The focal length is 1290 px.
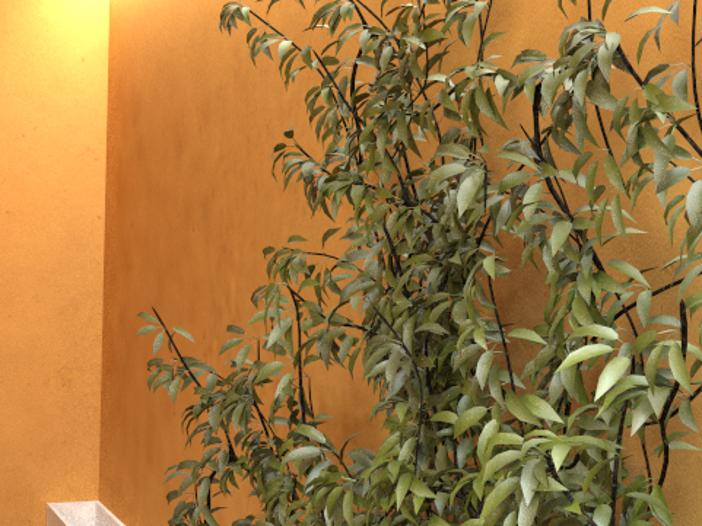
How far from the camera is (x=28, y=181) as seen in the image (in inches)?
229

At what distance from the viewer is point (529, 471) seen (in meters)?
1.84

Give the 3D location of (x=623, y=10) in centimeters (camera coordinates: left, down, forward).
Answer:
(-50, -47, 248)

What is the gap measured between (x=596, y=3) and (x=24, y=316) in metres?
3.90

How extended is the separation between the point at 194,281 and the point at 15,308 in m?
1.45

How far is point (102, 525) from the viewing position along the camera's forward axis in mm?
5880

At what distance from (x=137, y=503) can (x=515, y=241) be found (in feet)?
10.2

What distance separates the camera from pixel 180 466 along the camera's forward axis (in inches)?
131

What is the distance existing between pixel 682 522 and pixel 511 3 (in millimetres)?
1153

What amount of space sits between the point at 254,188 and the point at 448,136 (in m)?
1.78

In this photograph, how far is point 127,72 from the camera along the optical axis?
563cm

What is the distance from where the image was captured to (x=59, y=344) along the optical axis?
5.92 metres

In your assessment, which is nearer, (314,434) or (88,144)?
(314,434)

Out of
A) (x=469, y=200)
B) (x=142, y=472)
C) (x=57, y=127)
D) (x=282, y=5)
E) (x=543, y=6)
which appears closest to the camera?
(x=469, y=200)

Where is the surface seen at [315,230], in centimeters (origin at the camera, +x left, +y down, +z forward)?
(10, -9, 375)

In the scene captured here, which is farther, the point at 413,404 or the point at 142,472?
the point at 142,472

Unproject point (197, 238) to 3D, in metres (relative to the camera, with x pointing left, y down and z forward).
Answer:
(0.56, -0.09, 4.73)

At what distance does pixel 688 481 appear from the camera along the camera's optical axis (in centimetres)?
229

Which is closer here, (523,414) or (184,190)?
(523,414)

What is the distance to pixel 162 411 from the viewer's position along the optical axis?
5.10 m

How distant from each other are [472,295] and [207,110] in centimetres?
277

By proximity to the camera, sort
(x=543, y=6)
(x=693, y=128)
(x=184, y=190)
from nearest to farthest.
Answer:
(x=693, y=128) → (x=543, y=6) → (x=184, y=190)

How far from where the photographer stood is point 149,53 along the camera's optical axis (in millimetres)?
5326
